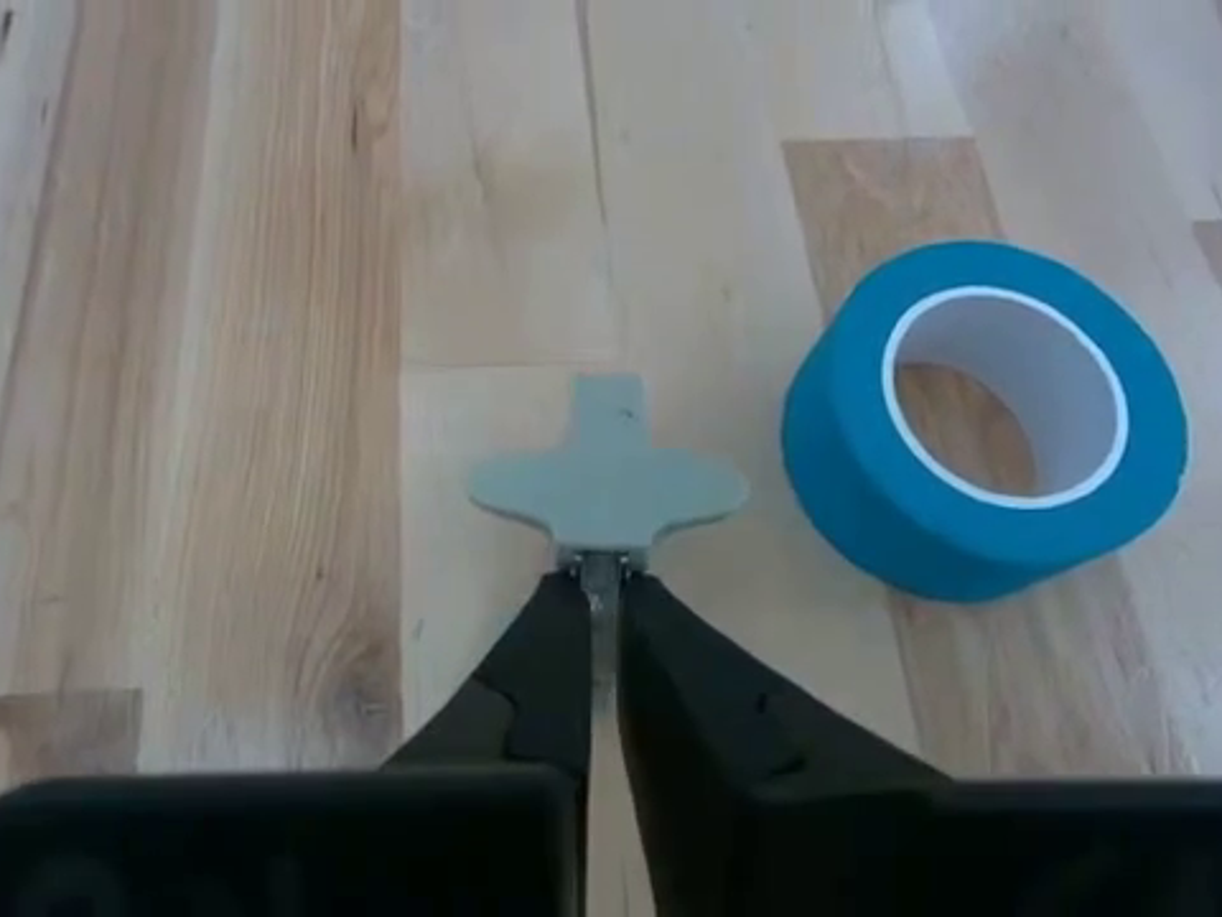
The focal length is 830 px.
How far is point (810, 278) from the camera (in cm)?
17.7
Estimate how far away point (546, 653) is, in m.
0.080
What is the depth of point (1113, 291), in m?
0.179
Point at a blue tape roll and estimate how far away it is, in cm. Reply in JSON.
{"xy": [973, 306], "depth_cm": 15.0}
